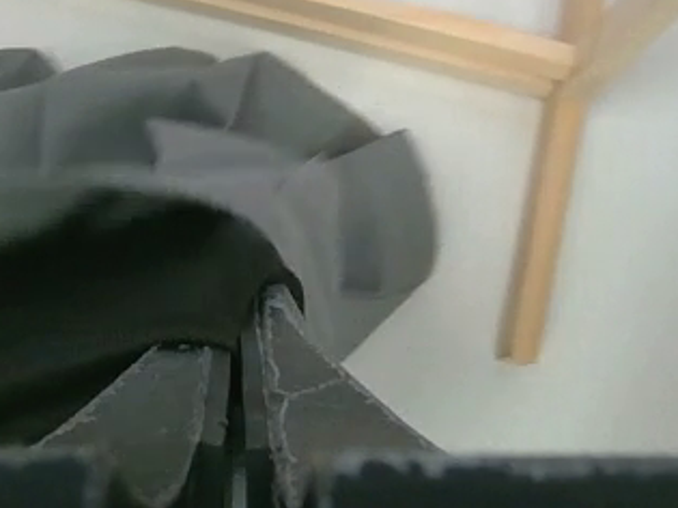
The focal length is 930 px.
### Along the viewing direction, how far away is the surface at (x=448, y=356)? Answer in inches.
It's about 17.4 in away.

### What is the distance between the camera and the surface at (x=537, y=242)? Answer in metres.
The camera is 0.445 m from the surface at (x=537, y=242).

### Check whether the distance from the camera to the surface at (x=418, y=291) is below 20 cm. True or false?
false

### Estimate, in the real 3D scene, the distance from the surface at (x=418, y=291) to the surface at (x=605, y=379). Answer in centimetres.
My estimate is 9.4 cm.

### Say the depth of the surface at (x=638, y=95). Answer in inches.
18.8 in from the camera.

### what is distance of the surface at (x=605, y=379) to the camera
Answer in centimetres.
Around 44.9 cm.

